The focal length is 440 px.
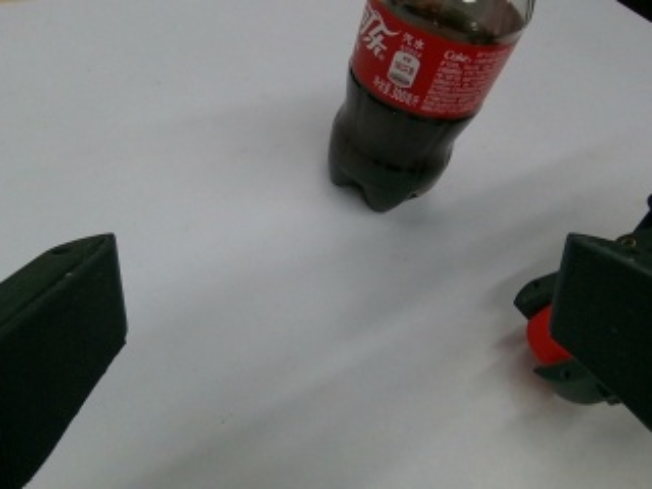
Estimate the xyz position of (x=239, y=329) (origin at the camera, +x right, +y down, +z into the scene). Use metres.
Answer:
(-0.036, 0.035, 0.180)

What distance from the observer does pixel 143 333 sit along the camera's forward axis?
0.171 m

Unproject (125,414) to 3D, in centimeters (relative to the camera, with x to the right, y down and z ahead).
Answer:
(-7.1, 6.0, 15.3)

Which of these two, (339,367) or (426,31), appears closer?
(426,31)

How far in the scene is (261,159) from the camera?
237 millimetres

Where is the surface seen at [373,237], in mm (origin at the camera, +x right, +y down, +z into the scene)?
(23, -4, 222)

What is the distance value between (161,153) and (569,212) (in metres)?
0.231

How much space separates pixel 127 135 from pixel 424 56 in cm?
15.6

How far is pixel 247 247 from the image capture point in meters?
0.204

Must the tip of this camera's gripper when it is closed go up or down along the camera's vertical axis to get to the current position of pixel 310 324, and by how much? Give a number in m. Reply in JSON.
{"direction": "down", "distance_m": 0.027}

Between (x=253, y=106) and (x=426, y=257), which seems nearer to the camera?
(x=426, y=257)

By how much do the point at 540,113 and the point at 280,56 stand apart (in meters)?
0.187

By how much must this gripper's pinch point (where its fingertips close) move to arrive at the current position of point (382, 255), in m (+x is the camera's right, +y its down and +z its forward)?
(0.022, -0.002, 0.103)

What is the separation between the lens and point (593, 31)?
1.350 ft

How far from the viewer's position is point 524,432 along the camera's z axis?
0.590 ft

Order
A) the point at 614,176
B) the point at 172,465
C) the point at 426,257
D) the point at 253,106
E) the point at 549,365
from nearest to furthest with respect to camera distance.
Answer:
the point at 172,465 → the point at 549,365 → the point at 426,257 → the point at 253,106 → the point at 614,176

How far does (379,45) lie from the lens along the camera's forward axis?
16.8 cm

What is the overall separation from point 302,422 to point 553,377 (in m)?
0.095

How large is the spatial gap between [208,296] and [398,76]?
117 mm

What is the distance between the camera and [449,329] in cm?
20.1

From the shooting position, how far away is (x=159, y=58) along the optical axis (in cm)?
27.1

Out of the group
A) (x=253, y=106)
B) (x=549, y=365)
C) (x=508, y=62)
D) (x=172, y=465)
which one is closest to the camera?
(x=172, y=465)

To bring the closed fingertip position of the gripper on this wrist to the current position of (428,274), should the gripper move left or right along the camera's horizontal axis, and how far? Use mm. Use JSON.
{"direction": "right", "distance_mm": 45}

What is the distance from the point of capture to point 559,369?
167 millimetres

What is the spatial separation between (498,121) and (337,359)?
0.684ft

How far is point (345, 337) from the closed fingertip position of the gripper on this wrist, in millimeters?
81

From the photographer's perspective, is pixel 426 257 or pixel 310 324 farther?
pixel 426 257
